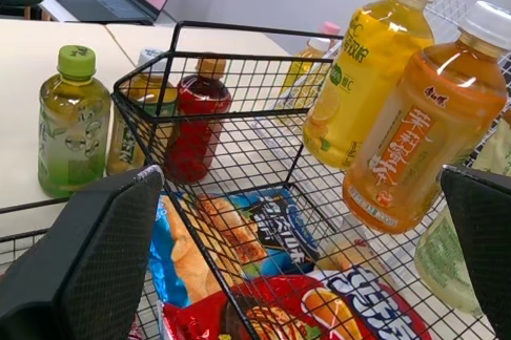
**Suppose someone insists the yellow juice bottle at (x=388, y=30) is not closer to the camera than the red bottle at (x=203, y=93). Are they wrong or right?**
wrong

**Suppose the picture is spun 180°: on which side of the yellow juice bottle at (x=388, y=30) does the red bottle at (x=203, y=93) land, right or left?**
right

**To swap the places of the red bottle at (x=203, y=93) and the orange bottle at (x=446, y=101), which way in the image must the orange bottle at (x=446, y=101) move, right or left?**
left

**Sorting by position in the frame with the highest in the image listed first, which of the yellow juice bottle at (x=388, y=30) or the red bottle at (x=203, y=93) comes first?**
the yellow juice bottle

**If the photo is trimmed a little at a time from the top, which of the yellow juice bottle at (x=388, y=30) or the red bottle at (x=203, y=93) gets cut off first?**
the yellow juice bottle

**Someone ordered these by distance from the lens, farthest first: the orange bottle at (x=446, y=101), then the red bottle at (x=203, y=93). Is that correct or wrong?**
wrong

